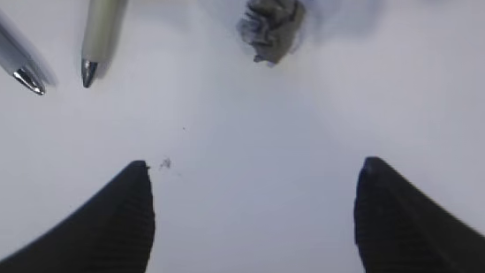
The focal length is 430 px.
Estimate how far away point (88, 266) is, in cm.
7.8
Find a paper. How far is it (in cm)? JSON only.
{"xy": [273, 19], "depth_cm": 17.0}
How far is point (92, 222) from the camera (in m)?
0.086
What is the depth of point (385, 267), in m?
0.098
